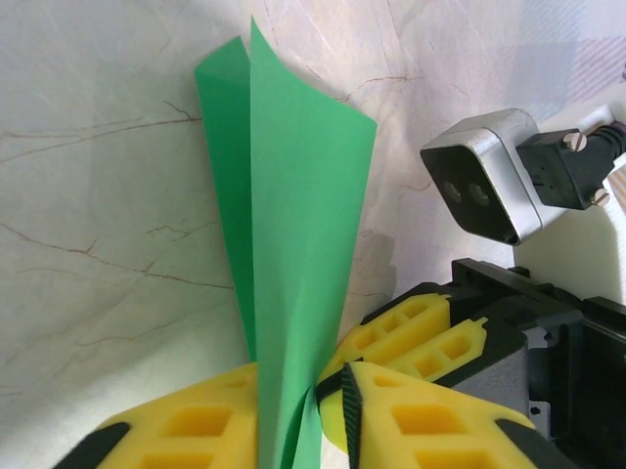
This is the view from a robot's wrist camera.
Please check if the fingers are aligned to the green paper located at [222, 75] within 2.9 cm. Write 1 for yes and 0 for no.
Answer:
0
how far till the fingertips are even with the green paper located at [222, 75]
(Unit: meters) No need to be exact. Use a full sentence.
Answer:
Ignoring sideways offset, the green paper located at [222, 75] is ahead of the fingertips along the gripper's axis by 0.04 m.
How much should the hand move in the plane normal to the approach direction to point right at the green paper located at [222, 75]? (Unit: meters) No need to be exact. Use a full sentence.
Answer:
The in-plane displacement from the gripper axis to the green paper located at [222, 75] amounts to 0.02 m to the left and 0.07 m up.
